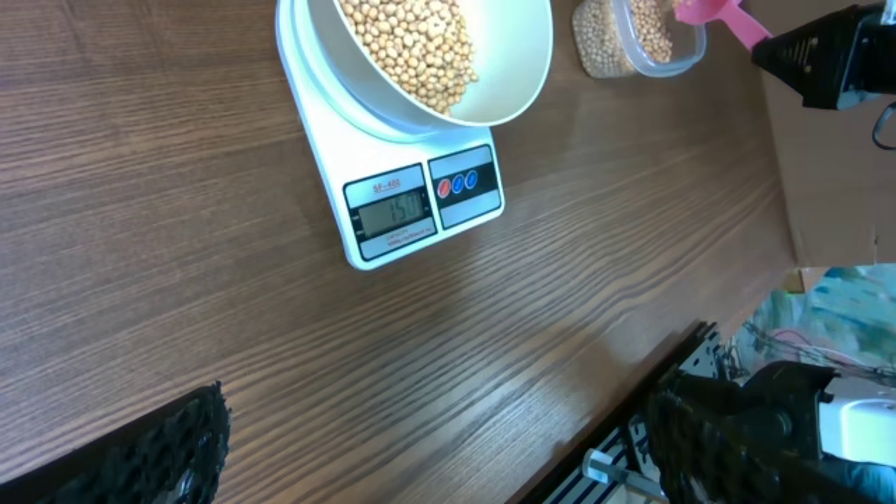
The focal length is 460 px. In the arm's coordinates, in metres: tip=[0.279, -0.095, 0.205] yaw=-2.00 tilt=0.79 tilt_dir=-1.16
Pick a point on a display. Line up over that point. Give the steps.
Display: at (394, 212)
Going straight down, the gripper lands at: (245, 335)
Error right in the picture ≈ 0.092 m
Error up in the picture ≈ 0.086 m
Picture right, in the arm's axes = (cos(yaw), sin(yaw)) = (cos(-2.00), sin(-2.00)) = (-0.416, -0.909)
Picture up, in the arm's axes = (-sin(yaw), cos(yaw)) = (0.909, -0.416)
Move = error right × picture right + error up × picture up = 0.092 × (-0.416, -0.909) + 0.086 × (0.909, -0.416) = (0.040, -0.119) m
Target = tip + move = (0.279, -0.095) + (0.040, -0.119) = (0.319, -0.214) m
Distance to move = √(0.040² + (-0.119)²) = 0.126 m
Lined up before moving (within 0.02 m)? 0.126 ≥ 0.02, so no
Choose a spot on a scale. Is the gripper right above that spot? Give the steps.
Scale: at (412, 177)
Going straight down, the gripper lands at: (245, 335)
Error right in the picture ≈ 0.104 m
Error up in the picture ≈ 0.112 m
Picture right, in the arm's axes = (cos(yaw), sin(yaw)) = (cos(-2.00), sin(-2.00)) = (-0.416, -0.909)
Picture up, in the arm's axes = (-sin(yaw), cos(yaw)) = (0.909, -0.416)
Move = error right × picture right + error up × picture up = 0.104 × (-0.416, -0.909) + 0.112 × (0.909, -0.416) = (0.059, -0.141) m
Target = tip + move = (0.279, -0.095) + (0.059, -0.141) = (0.338, -0.236) m
Distance to move = √(0.059² + (-0.141)²) = 0.153 m
Lined up (within 0.02 m)? 0.153 ≥ 0.02, so no
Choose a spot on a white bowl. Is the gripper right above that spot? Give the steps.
White bowl: at (508, 23)
Going straight down, the gripper lands at: (245, 335)
Error right in the picture ≈ 0.152 m
Error up in the picture ≈ 0.223 m
Picture right, in the arm's axes = (cos(yaw), sin(yaw)) = (cos(-2.00), sin(-2.00)) = (-0.416, -0.909)
Picture up, in the arm's axes = (-sin(yaw), cos(yaw)) = (0.909, -0.416)
Move = error right × picture right + error up × picture up = 0.152 × (-0.416, -0.909) + 0.223 × (0.909, -0.416) = (0.139, -0.231) m
Target = tip + move = (0.279, -0.095) + (0.139, -0.231) = (0.418, -0.326) m
Distance to move = √(0.139² + (-0.231)²) = 0.270 m
Lined up (within 0.02 m)? 0.270 ≥ 0.02, so no
